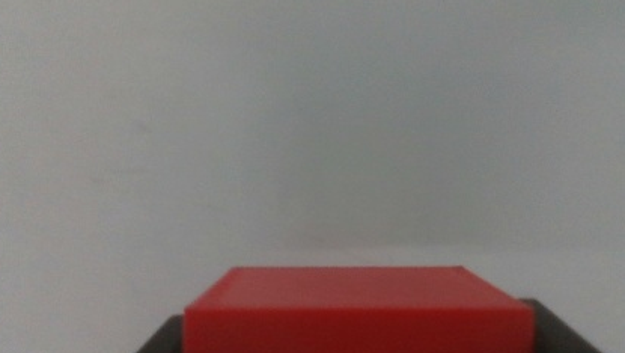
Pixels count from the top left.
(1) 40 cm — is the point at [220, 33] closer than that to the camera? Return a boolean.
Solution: true
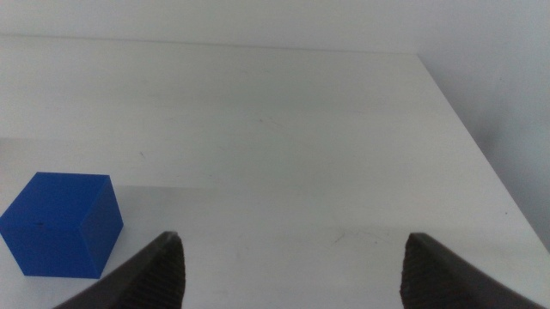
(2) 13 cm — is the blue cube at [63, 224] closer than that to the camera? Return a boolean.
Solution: false
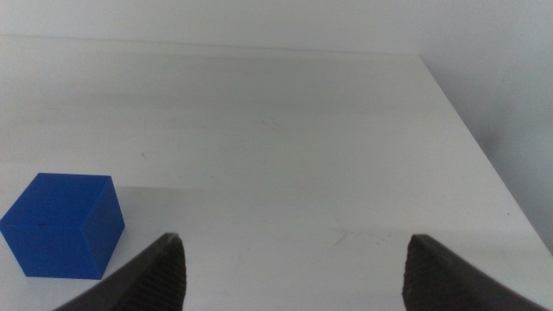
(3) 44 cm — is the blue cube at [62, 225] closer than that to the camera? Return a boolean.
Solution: true
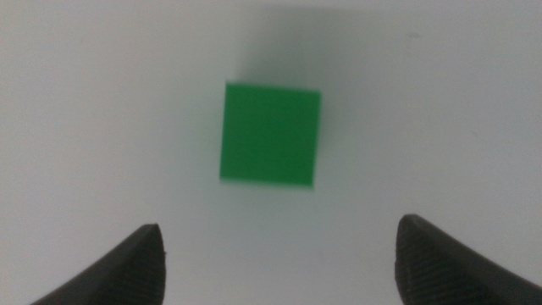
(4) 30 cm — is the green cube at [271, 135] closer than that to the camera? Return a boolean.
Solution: true
